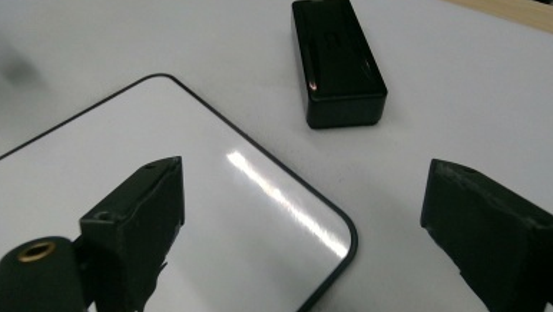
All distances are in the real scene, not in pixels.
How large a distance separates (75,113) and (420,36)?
0.957 feet

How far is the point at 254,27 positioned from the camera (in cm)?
29.4

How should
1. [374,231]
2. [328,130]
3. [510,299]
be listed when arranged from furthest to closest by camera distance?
1. [328,130]
2. [374,231]
3. [510,299]

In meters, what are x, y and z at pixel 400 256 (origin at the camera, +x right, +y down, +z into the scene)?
(0.062, 0.051, 0.158)

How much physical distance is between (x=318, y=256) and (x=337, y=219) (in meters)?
0.023

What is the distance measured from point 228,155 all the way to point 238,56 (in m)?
0.110

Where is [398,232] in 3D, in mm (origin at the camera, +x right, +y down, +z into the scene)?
(65, 40, 166)

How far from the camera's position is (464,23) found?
0.917ft

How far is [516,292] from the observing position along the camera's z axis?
2.66 inches

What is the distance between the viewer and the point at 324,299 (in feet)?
0.485

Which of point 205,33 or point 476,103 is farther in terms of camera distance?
point 205,33

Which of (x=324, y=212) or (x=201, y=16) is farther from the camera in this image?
(x=201, y=16)

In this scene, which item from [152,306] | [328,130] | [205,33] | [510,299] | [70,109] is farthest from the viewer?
[205,33]

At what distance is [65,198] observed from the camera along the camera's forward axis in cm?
18.6

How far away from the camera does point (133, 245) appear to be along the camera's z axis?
0.219 ft

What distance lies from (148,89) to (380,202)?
7.47 inches

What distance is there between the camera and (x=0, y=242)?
0.562ft

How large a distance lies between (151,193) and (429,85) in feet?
0.731

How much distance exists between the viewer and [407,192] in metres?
0.180

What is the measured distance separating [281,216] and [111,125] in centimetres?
14.3

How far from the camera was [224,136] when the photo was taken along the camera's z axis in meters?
0.207

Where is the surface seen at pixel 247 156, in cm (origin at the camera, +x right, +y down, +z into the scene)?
(-1.8, 0.0, 19.6)

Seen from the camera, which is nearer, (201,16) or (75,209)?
(75,209)
